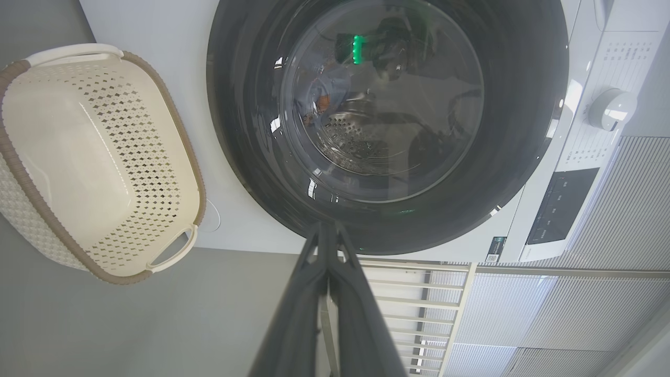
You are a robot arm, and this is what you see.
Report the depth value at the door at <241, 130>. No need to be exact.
I'd say 37 centimetres.
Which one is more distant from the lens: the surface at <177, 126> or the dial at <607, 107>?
The more distant is the surface at <177, 126>.
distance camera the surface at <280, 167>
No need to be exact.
Around 40 centimetres.
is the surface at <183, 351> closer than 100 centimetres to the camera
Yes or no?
yes
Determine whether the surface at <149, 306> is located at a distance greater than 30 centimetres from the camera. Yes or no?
yes
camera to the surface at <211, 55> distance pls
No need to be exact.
Somewhere near 33 centimetres.
